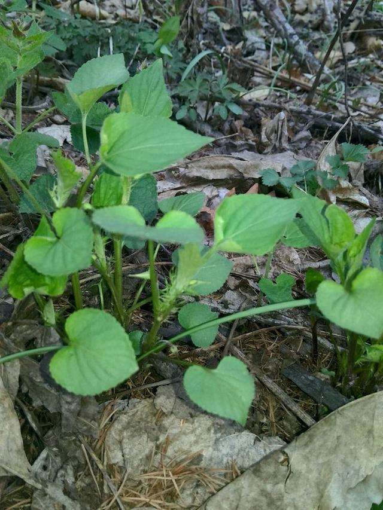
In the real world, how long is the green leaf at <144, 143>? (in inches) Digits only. 2.2
